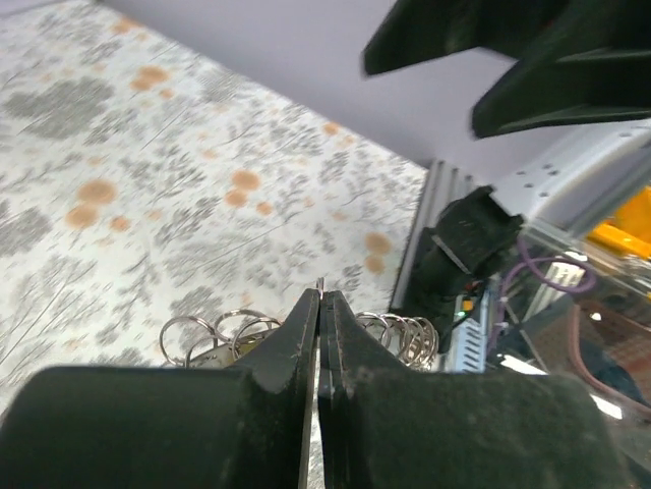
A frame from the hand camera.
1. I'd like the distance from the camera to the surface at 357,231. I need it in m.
0.556 m.
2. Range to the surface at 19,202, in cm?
41.4 cm.
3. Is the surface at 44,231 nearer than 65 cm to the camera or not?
Yes.
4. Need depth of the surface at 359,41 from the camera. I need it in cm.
66.1 cm.
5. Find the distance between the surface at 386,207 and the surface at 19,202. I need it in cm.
46.1 cm.
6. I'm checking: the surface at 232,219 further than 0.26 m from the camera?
Yes.
